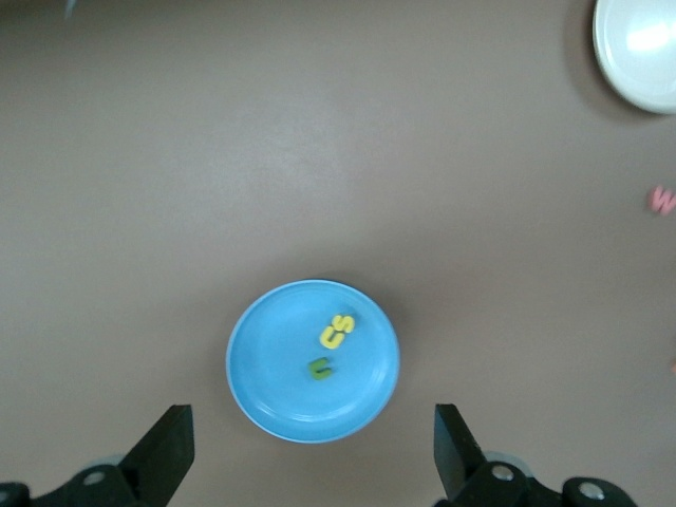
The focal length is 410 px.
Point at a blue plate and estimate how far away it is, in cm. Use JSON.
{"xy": [297, 406], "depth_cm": 49.6}
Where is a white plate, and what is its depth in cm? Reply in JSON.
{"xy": [635, 31], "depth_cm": 47.8}
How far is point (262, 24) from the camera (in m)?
0.440
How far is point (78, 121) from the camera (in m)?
0.435
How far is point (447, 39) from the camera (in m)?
0.463
